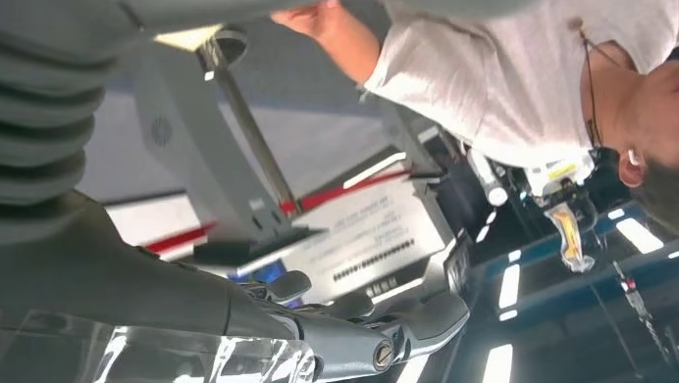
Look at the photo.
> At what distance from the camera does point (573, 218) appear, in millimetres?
Around 1737 mm.
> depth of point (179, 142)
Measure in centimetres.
Around 138.2 cm.
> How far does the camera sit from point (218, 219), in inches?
Around 52.8 in.
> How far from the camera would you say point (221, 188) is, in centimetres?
Around 131.7 cm.
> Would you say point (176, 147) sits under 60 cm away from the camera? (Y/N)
N.
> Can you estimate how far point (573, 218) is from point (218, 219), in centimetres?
Around 143.1 cm.
